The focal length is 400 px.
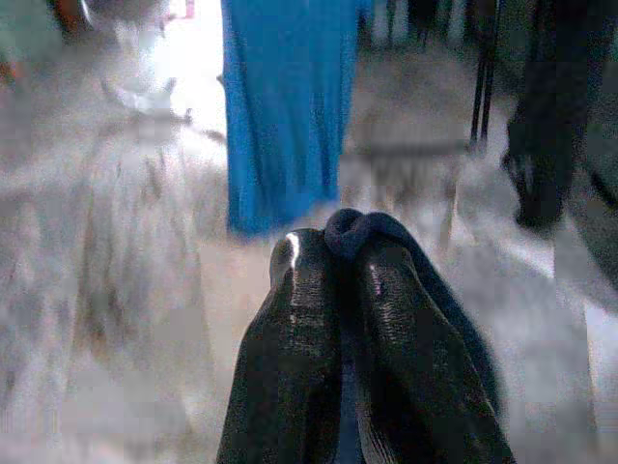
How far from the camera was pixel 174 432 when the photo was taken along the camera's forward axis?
766 millimetres

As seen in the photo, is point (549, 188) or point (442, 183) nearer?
point (549, 188)

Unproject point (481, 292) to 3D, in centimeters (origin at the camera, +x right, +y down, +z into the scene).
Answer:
(39.3, 14.0, 90.9)

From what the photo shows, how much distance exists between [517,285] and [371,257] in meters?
0.967

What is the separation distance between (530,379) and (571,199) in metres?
0.549

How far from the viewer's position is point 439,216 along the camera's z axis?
1.062m

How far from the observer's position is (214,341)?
866mm

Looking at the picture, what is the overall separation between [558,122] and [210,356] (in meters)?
0.900

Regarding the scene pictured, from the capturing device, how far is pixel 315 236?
0.086m

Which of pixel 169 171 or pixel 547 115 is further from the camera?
pixel 169 171

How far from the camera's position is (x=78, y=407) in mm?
797

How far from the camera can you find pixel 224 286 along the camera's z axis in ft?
3.115

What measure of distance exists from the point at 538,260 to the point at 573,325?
0.556ft

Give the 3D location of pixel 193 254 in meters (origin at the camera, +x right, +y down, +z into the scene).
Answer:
(-0.308, 0.058, 1.015)

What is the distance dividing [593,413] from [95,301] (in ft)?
3.602

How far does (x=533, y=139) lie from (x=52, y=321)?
3.799ft

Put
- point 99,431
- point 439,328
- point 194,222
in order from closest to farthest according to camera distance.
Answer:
point 439,328, point 99,431, point 194,222

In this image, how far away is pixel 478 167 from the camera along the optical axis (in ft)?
3.859

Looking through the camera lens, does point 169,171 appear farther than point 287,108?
Yes

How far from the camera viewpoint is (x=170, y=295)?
94.1 cm

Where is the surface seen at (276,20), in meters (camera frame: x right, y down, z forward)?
(-0.049, -0.290, 0.534)

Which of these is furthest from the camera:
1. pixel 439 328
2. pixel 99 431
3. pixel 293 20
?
pixel 99 431

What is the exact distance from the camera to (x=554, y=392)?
2.547ft
